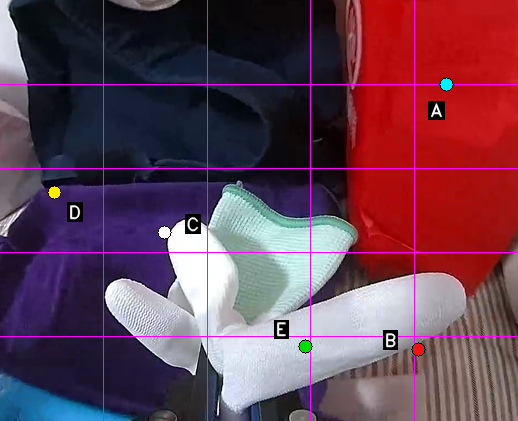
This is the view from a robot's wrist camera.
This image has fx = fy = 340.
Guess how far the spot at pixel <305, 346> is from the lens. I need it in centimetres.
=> 8.1
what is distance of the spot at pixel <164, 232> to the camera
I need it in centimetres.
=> 31.5
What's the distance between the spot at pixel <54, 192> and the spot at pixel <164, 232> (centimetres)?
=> 15.4
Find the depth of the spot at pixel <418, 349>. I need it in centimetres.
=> 21.5
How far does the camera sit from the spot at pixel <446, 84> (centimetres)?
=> 14.1
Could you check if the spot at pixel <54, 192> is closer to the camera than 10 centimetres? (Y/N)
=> N
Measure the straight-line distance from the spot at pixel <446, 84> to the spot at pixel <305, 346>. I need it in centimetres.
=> 14.1
